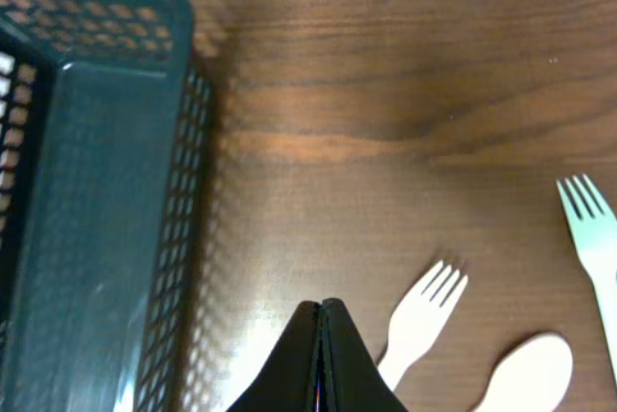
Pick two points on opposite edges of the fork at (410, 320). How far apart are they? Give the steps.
True size ~ 2.8 cm
Opposite edges: (394, 311), (438, 337)
Apparent size = sqrt((438 - 394)**2 + (337 - 311)**2) = 51 px
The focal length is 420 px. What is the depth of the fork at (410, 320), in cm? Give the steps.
Depth = focal length * true size / apparent size = 420 * 2.8 / 51 = 23.1 cm
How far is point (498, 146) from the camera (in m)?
0.238
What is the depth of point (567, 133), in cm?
23.7
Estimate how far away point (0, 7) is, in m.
0.192
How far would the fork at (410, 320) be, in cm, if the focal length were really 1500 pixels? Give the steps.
Depth = focal length * true size / apparent size = 1500 * 2.8 / 51 = 82.4 cm
